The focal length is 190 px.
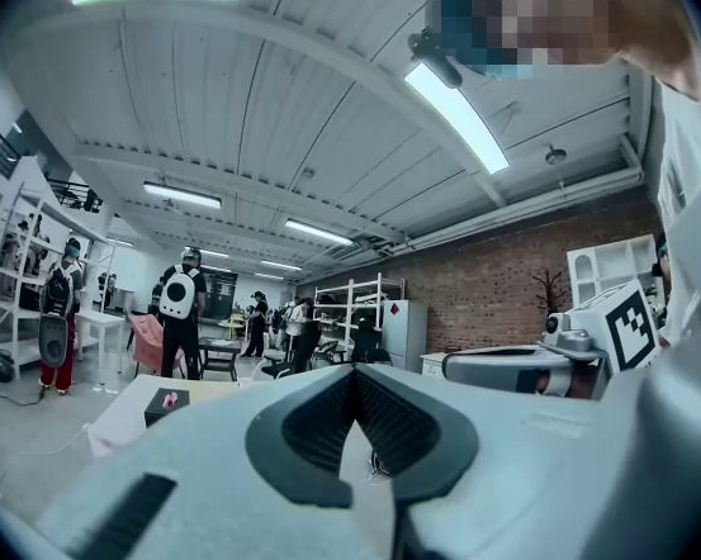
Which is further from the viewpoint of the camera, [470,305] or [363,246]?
[363,246]

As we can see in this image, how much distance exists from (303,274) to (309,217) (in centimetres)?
260.2

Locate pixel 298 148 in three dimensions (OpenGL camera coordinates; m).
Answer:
(-0.569, 1.439, -1.811)

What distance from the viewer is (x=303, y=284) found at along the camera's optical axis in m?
5.80

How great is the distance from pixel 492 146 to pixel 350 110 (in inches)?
48.15

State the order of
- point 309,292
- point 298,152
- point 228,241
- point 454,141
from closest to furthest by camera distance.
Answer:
1. point 454,141
2. point 298,152
3. point 228,241
4. point 309,292

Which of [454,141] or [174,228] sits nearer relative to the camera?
[454,141]

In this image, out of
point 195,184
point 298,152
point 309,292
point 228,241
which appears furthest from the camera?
point 309,292

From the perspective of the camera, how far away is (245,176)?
224.3 cm

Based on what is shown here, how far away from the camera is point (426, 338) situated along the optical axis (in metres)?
3.07

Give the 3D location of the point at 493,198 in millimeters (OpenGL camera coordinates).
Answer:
(1789, 1007, -1957)

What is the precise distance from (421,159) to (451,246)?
1635 mm

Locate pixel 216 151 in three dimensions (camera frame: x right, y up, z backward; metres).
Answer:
(-1.604, 1.527, -1.736)

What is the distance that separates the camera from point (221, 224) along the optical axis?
12.121 feet

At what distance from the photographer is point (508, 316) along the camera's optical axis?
2.10 meters

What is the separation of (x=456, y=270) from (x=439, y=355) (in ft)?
4.40

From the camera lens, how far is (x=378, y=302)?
3339 mm

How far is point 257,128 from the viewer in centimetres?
150.9

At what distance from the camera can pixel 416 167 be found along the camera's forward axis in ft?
6.52

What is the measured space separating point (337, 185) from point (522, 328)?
307.7cm

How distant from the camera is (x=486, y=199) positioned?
2343 millimetres

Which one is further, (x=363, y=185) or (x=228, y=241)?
(x=228, y=241)

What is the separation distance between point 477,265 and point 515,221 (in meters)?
0.83
